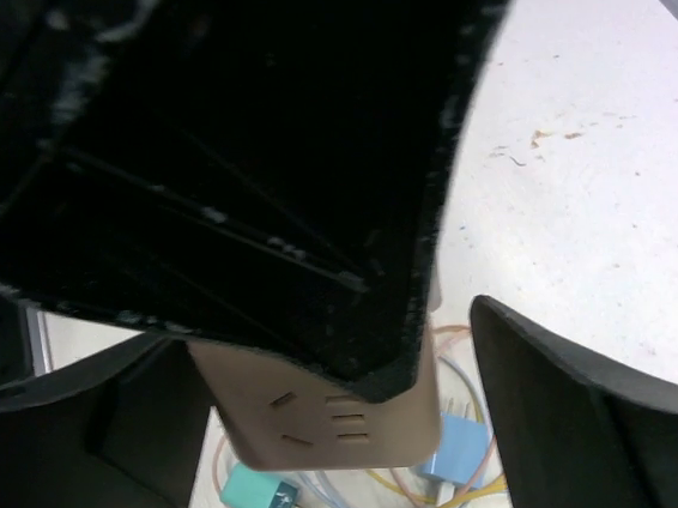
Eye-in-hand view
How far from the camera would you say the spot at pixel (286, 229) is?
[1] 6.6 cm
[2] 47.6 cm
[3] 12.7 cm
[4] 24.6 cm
1

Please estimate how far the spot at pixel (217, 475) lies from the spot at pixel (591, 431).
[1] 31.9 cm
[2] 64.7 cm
1

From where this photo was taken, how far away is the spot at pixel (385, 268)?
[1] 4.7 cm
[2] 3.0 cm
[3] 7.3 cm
3

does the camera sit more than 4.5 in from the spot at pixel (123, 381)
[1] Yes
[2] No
2

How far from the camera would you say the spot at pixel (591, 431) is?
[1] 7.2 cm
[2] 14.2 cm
1

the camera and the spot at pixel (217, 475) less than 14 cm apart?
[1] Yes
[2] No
2

